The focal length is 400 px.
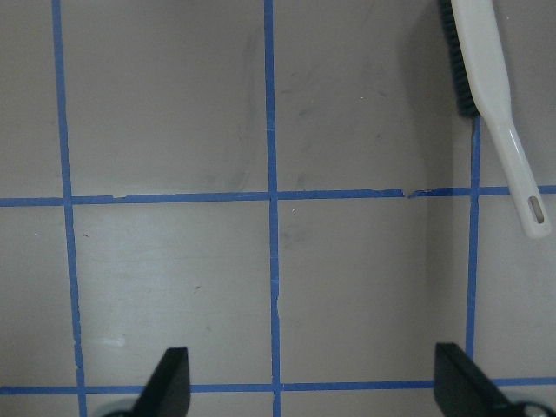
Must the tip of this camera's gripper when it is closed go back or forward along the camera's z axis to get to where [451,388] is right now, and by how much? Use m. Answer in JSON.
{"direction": "back", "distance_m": 0.028}

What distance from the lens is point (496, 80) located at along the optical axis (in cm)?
41.0

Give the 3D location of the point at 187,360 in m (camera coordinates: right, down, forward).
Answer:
(-0.035, 0.056, 0.144)

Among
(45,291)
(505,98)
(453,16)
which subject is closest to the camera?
(505,98)

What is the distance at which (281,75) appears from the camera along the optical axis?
1.519ft

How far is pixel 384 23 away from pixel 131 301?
1.455ft

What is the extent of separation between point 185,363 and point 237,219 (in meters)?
0.344

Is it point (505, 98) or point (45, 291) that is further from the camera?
point (45, 291)

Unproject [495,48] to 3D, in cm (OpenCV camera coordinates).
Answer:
(21.7, -16.1, 40.8)

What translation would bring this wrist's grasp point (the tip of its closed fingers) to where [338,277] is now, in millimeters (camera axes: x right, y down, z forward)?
(56, 27, 328)

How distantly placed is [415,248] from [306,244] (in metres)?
0.132

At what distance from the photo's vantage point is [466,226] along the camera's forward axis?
1.575 ft

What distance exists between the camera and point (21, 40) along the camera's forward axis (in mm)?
459

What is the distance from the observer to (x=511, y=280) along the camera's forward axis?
0.487m

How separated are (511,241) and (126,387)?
0.507m

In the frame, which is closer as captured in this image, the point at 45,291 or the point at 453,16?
the point at 453,16

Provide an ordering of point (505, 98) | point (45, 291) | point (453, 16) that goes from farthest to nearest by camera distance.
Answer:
1. point (45, 291)
2. point (453, 16)
3. point (505, 98)

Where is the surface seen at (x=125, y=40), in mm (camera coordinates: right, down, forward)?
(-181, -190, 459)

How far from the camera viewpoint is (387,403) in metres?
0.504

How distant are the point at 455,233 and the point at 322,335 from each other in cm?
20.3

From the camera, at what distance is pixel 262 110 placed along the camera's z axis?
467 millimetres

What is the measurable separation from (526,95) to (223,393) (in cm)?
51.1

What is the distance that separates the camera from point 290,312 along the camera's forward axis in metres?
0.492

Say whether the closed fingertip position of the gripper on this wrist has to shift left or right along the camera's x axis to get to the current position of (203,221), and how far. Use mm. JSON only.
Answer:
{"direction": "left", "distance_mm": 106}

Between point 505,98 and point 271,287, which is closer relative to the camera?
point 505,98

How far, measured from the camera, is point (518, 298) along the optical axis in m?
0.489

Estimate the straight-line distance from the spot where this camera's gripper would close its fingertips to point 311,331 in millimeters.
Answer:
349
